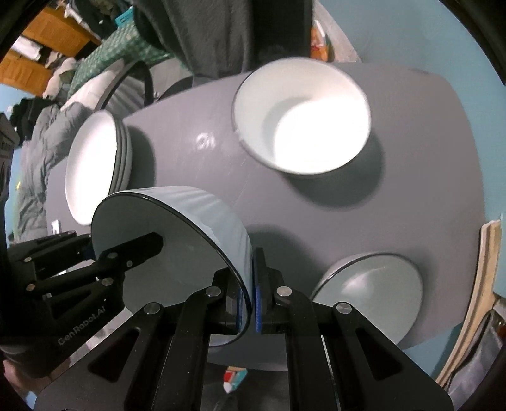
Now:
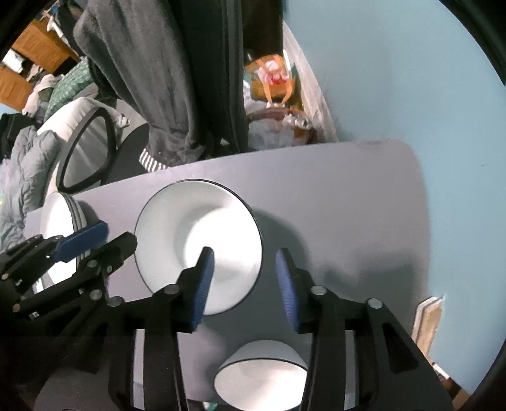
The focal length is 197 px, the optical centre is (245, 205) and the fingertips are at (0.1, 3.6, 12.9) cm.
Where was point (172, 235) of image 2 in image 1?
[261, 125]
